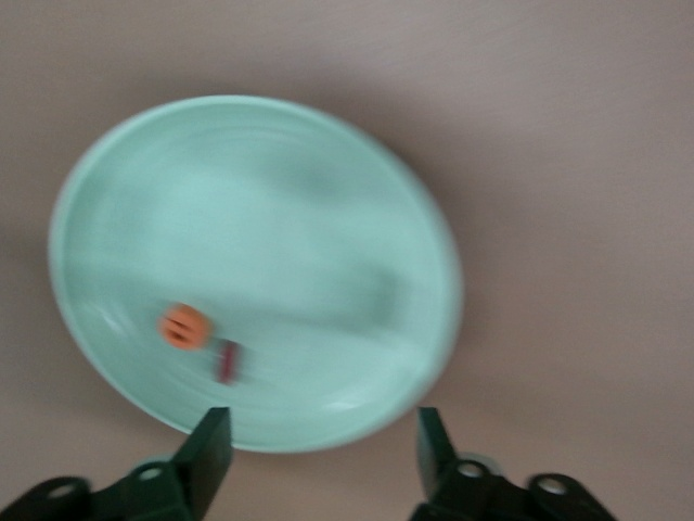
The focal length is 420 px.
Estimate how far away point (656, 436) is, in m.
0.27
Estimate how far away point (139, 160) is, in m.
0.19
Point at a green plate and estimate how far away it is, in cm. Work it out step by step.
Location: (325, 194)
Endpoints: (56, 206), (454, 339)
Span in pixels = √((454 - 56)² + (339 - 206)²) = 420 px
True span ≈ 21.4 cm
Distance from the camera = focal length × true span / span in pixels = 420 × 21.4 / 420 = 21.4 cm
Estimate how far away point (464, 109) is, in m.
0.19
